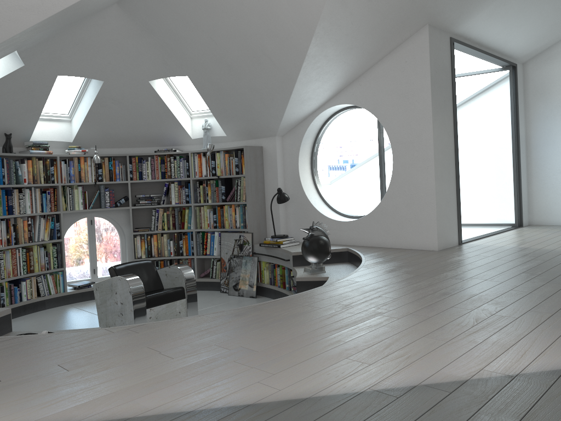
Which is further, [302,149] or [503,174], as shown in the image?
[503,174]

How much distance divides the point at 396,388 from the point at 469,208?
27.9 meters

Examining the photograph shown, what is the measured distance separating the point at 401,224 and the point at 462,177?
24150 millimetres

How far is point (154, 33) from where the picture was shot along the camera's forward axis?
218 inches

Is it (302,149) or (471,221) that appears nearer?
(302,149)

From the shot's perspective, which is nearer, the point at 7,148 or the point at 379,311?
the point at 379,311

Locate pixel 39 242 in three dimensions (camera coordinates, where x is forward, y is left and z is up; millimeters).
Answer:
(6375, 3161, -605)

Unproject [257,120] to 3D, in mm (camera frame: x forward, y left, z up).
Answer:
(6508, 312, 1013)

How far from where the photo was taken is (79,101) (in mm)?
6678

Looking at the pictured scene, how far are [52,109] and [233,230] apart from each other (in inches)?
580

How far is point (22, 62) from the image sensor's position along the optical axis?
522cm

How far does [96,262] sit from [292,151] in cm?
342

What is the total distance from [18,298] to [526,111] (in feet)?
25.0

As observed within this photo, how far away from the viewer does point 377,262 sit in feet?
15.6

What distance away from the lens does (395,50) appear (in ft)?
18.1

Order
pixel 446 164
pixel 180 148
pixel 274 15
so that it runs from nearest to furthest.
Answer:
pixel 274 15 < pixel 446 164 < pixel 180 148

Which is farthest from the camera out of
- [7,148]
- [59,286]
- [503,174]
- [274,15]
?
[503,174]

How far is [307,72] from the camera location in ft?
17.4

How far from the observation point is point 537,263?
4250 mm

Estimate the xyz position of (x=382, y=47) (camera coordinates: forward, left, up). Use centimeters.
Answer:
(537, -112, 164)

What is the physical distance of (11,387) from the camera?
2068mm

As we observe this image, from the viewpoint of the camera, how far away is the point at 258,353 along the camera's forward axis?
234 centimetres

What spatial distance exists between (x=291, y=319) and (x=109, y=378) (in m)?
1.13
